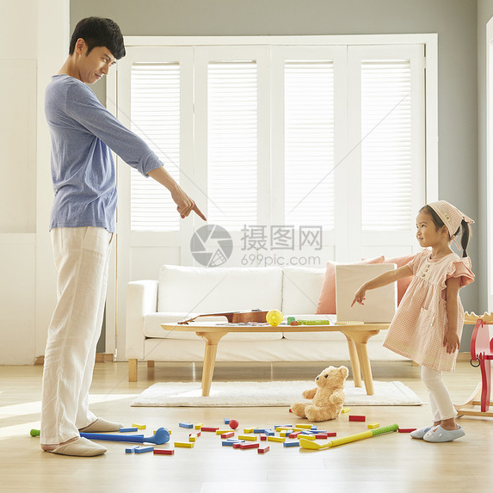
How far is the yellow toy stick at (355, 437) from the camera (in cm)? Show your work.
Endpoints: (299, 445), (399, 429)
Physical span ~ 34.9 cm
Apparent span = sqrt((399 - 299)**2 + (445 - 429)**2) = 101 px
Focal length ~ 670 px
Distance = focal length * physical span / apparent span = 670 * 34.9 / 101 = 231.5 cm
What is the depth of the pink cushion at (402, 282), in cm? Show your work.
Endpoints: (386, 259), (399, 304)
Physical span ~ 28.6 cm
Apparent span = sqrt((399 - 386)**2 + (304 - 259)**2) = 47 px
Distance = focal length * physical span / apparent span = 670 * 28.6 / 47 = 407.7 cm
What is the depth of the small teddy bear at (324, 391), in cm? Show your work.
Endpoints: (346, 367), (301, 417)
Physical span ~ 27.6 cm
Apparent span = sqrt((346 - 301)**2 + (417 - 367)**2) = 67 px
Distance = focal length * physical span / apparent span = 670 * 27.6 / 67 = 276.0 cm
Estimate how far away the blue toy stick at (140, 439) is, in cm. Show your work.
Endpoints: (81, 436), (168, 431)
Physical span ~ 30.3 cm
Apparent span = sqrt((168 - 81)**2 + (436 - 431)**2) = 87 px
Distance = focal length * physical span / apparent span = 670 * 30.3 / 87 = 233.3 cm
